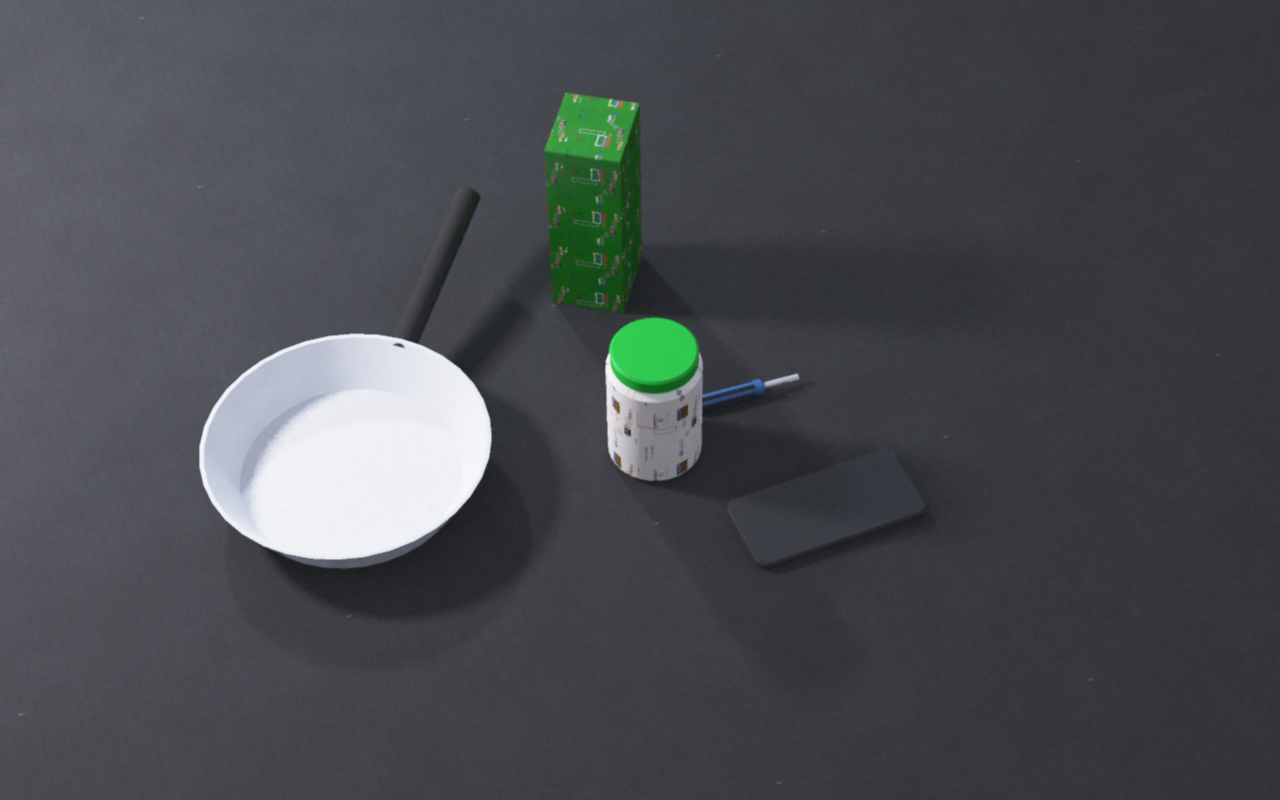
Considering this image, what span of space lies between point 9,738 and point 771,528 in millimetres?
622

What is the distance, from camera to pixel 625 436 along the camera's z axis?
1842 millimetres

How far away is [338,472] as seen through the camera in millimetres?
1885

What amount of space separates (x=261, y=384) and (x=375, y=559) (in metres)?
0.208

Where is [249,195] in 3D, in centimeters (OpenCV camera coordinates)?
(-36.7, -19.2, 210.7)

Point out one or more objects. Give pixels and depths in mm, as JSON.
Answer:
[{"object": "box", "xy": [594, 201], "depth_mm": 1905}, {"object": "pan", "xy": [352, 436], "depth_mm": 1910}]

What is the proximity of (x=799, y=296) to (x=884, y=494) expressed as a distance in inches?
9.46

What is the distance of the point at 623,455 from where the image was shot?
1864 millimetres

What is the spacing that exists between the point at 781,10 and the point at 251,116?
0.542m

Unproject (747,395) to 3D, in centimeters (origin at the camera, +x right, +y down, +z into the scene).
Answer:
(9.2, -0.4, 192.8)

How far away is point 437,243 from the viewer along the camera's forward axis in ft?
6.484

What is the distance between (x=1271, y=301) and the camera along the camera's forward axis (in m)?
2.007

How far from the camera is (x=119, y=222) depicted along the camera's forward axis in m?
2.086

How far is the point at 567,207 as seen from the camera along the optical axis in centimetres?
191.8

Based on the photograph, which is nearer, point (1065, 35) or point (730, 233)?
point (730, 233)

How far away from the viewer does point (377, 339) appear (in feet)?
6.326

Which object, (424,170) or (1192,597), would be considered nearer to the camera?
(1192,597)

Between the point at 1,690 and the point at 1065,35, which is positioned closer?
the point at 1,690
